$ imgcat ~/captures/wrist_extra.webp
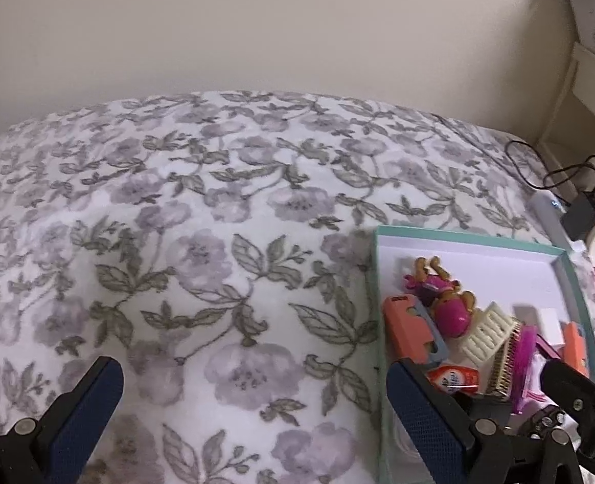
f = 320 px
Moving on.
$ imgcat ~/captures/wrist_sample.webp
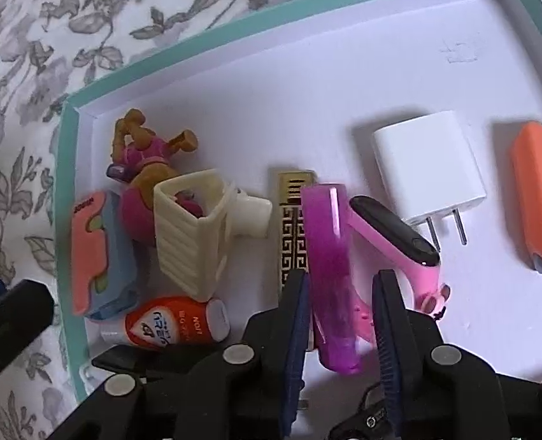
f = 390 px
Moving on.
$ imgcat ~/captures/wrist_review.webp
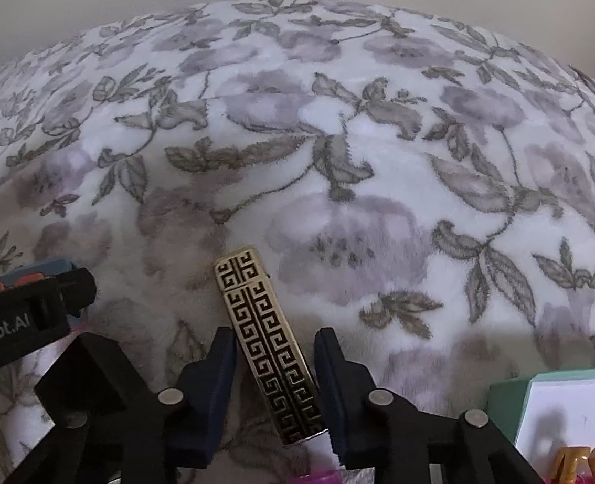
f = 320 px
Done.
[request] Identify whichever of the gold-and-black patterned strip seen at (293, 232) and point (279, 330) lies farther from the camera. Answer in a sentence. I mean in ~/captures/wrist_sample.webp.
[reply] Given the gold-and-black patterned strip seen at (293, 232) and point (279, 330), the farther one from the lens is the gold-and-black patterned strip seen at (293, 232).
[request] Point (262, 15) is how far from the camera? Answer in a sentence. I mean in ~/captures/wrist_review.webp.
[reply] The estimated depth of point (262, 15) from the camera is 0.271 m.
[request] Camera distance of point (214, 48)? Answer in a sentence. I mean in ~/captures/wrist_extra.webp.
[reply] The distance between the lens and point (214, 48) is 0.491 m.
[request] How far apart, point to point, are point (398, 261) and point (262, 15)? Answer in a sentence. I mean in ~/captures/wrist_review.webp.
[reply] distance from point (398, 261) to point (262, 15) is roughly 0.284 m
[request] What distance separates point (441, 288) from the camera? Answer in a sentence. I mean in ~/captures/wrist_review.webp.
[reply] The estimated depth of point (441, 288) from the camera is 0.135 m.
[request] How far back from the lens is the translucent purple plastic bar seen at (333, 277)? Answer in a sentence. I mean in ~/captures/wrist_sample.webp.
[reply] The translucent purple plastic bar seen at (333, 277) lies at roughly 0.141 m from the camera.
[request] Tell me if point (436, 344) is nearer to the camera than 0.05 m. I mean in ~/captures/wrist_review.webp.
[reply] nope
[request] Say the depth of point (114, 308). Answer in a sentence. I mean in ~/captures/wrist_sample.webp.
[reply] The distance from the camera to point (114, 308) is 0.188 m.
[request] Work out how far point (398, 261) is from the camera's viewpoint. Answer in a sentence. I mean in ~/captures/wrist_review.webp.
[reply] Looking through the camera, point (398, 261) is about 0.143 m away.
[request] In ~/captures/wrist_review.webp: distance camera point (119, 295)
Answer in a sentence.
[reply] The distance between the lens and point (119, 295) is 0.143 m.
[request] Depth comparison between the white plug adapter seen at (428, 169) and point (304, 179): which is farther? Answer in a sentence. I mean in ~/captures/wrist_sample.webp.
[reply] When the white plug adapter seen at (428, 169) and point (304, 179) are compared by camera distance, the farther is point (304, 179).
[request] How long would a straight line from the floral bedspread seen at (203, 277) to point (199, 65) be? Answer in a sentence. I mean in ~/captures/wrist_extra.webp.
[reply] Between the floral bedspread seen at (203, 277) and point (199, 65), the distance is 0.444 m.
